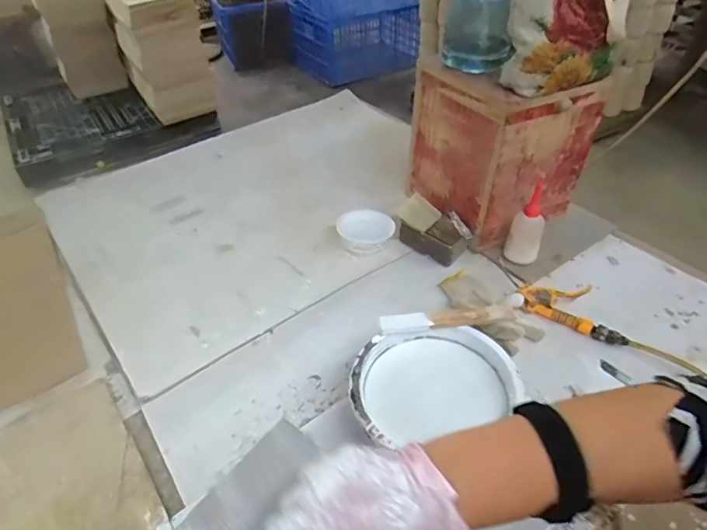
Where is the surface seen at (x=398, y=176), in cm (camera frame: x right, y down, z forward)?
(10.9, -21.3, 113.5)

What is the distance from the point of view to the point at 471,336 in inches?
27.44

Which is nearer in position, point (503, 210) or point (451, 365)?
point (451, 365)

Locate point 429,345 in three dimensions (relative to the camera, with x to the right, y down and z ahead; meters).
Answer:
(0.115, 0.122, 0.718)

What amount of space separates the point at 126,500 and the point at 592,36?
37.22 inches

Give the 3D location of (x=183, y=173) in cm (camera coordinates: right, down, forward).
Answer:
(-42.9, -23.1, 120.2)

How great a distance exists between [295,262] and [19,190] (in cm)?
204.4

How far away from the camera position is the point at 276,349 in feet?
2.60

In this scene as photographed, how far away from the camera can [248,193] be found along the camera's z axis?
115.5 centimetres

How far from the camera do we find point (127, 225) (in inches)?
41.06

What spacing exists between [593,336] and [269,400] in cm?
53.3

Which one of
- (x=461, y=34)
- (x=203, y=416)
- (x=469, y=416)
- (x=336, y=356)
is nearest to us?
(x=469, y=416)

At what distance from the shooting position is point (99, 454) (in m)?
0.66

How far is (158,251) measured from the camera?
978 millimetres

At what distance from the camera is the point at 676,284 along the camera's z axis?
0.88m

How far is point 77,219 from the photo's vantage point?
1.03 m

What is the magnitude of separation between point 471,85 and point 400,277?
1.176 ft

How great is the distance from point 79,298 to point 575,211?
1024 mm

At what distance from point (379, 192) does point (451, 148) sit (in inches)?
9.90

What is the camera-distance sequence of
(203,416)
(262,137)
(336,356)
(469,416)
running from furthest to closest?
(262,137), (336,356), (203,416), (469,416)

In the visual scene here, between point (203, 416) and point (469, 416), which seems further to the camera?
point (203, 416)

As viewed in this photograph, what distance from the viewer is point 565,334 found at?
0.79m

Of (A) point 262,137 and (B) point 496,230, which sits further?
(A) point 262,137
